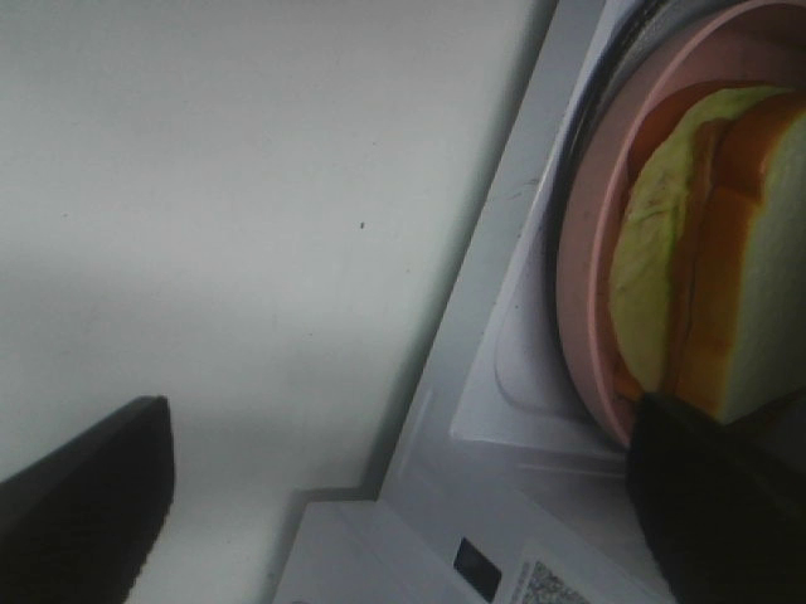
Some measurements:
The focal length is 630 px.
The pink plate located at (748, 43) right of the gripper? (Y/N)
Y
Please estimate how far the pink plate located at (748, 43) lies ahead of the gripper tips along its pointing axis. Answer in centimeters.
Moving straight along its axis, the tool tip reaches the level of the pink plate located at (748, 43) after 19 cm.
